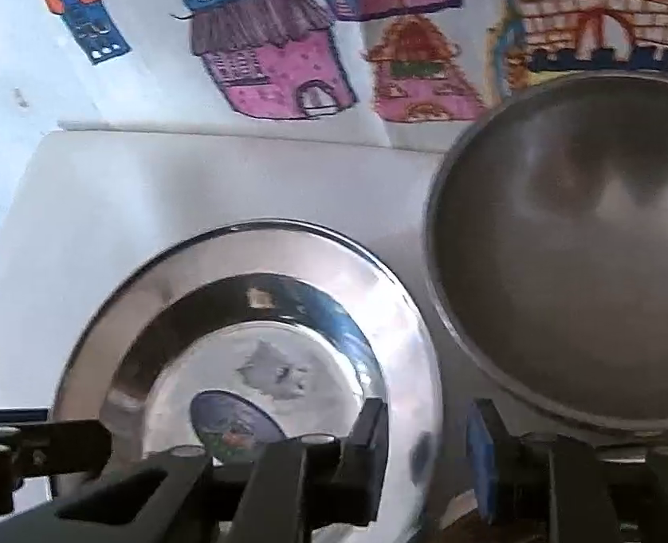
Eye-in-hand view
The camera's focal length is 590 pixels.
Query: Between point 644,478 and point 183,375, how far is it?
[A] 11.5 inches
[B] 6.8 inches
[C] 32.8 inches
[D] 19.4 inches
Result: [B]
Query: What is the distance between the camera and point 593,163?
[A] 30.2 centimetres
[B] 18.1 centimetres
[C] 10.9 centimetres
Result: [B]
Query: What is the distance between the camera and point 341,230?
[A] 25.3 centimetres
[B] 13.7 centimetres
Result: [A]
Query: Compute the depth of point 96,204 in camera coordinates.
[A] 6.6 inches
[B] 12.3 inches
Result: [B]
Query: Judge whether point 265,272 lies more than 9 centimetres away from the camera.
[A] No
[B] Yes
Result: [B]
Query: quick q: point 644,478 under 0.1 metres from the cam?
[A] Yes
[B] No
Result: [A]
